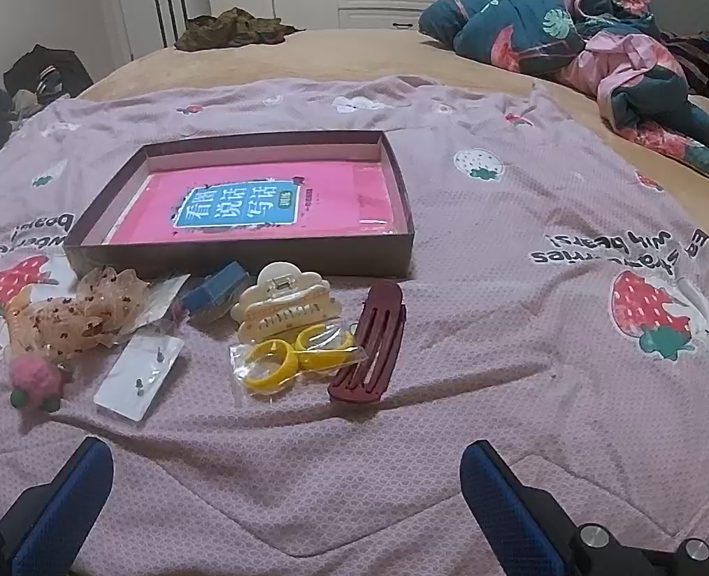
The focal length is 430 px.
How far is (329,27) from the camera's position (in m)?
2.376

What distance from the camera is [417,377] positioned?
264mm

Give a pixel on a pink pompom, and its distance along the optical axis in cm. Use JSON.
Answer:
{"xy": [34, 379], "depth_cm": 21.5}

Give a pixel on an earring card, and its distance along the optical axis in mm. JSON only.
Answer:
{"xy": [140, 375], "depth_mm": 245}

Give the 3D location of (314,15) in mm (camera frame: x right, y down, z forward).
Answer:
(-177, -1732, 2314)

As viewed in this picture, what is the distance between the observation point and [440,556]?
0.607 ft

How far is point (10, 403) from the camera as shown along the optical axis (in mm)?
226

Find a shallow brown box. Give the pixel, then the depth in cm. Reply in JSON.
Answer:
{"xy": [401, 201], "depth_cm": 38.6}

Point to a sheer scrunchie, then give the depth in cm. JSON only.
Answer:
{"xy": [80, 313], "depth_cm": 26.4}

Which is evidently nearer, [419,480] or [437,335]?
[419,480]

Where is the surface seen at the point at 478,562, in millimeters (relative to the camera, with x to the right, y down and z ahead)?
(70, 138, 183)

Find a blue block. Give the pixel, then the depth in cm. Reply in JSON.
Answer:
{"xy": [216, 289], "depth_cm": 28.7}

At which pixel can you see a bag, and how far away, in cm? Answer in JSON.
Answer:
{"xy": [290, 358], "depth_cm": 25.7}

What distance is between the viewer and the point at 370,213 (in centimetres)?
41.5

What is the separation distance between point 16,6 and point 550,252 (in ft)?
9.370

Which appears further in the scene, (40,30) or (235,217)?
(40,30)

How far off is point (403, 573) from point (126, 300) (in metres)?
0.249

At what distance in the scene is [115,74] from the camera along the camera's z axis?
113.7cm

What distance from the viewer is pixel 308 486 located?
0.674ft

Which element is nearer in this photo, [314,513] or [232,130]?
[314,513]

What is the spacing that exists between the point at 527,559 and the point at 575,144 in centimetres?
66.3

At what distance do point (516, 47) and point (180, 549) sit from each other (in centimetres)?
131.2

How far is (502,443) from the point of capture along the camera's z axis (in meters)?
0.225
